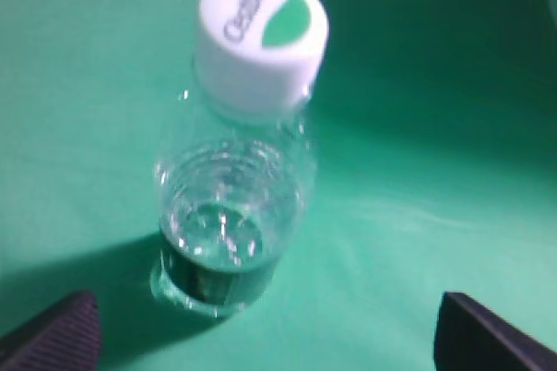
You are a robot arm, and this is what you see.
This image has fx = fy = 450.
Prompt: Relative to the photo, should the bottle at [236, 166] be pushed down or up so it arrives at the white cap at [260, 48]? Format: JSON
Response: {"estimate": "up"}

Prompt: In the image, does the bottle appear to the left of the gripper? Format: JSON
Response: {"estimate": true}

